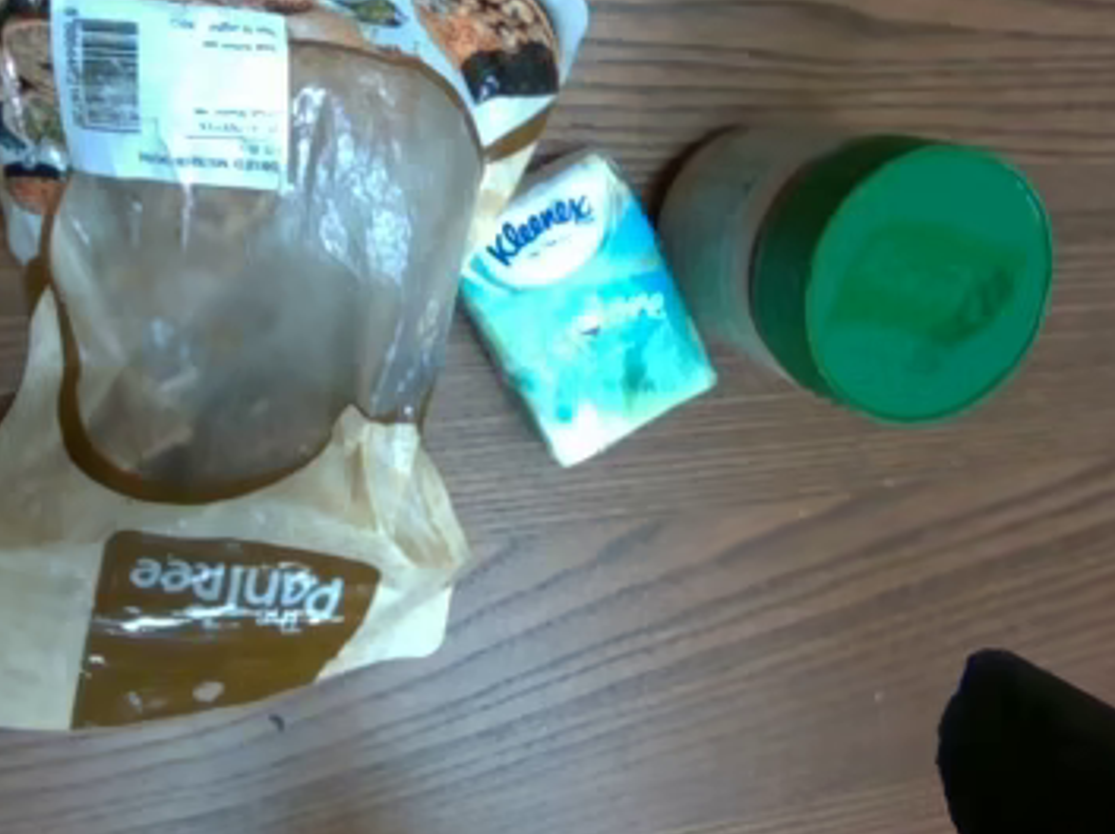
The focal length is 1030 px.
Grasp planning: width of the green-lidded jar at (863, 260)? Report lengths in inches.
2.4
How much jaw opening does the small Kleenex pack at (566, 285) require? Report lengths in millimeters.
52
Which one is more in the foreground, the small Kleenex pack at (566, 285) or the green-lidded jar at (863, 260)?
green-lidded jar
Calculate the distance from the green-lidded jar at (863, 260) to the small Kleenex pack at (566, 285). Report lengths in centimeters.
7.6
